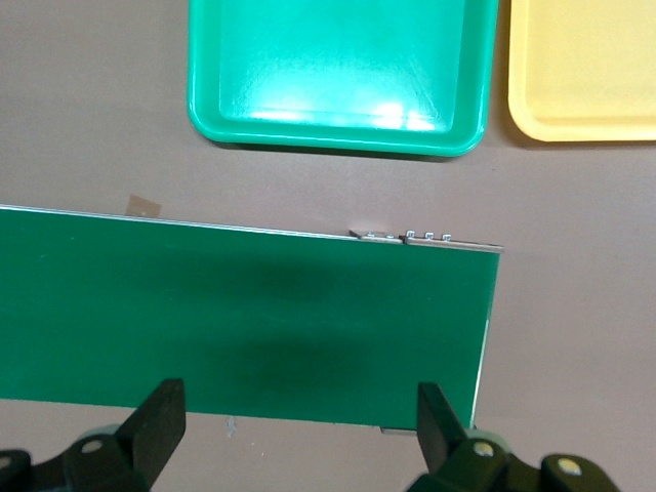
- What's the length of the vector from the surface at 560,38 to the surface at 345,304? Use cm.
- approximately 30.4 cm
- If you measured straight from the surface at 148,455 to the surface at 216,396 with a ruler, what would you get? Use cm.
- approximately 20.2 cm
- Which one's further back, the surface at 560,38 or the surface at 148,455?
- the surface at 560,38
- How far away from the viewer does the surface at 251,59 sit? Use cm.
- approximately 34.7 cm
